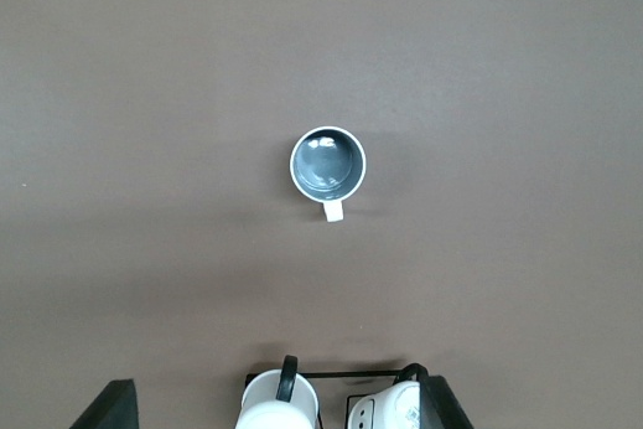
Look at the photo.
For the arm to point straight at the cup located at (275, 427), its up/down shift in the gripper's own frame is 0.194 metres down.
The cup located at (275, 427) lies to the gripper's left.
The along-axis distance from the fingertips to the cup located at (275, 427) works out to 0.298 metres.
